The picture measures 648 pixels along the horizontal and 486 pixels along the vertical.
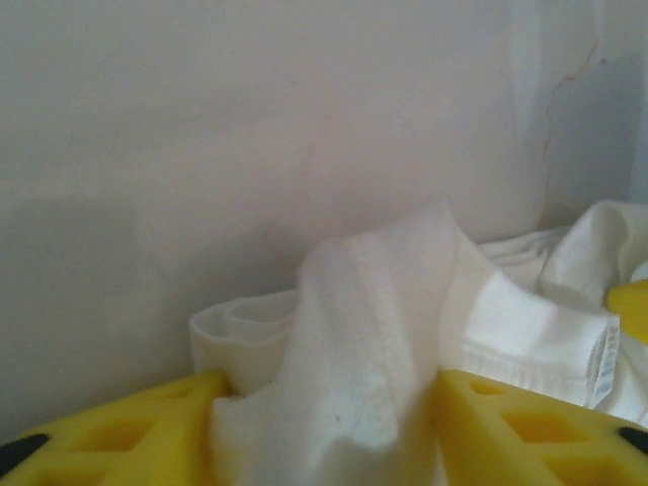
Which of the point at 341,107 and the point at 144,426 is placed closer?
the point at 144,426

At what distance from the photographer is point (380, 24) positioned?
12.0cm

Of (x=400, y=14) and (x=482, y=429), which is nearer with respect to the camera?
(x=482, y=429)

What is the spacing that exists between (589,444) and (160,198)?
90 mm

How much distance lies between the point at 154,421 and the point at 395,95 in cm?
10.8

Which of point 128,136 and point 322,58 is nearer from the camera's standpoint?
point 128,136

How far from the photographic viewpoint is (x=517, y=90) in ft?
0.528

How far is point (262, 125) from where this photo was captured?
0.325 feet

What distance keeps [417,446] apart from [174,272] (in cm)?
6.5

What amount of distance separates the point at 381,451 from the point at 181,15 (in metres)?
0.104

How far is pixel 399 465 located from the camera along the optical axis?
0.272 feet

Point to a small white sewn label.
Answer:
(606, 360)

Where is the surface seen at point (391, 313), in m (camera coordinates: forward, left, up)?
(0.091, -0.015, -0.016)

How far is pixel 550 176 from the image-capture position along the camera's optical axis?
174 millimetres

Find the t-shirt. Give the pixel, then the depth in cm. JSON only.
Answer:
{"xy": [355, 334], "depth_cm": 8.4}

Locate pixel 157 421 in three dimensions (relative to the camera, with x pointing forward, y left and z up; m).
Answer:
(0.069, 0.029, -0.031)

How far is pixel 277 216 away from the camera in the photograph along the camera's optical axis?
0.332 feet

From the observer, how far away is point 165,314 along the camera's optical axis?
3.39 inches

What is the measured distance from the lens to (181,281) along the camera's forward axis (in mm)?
88
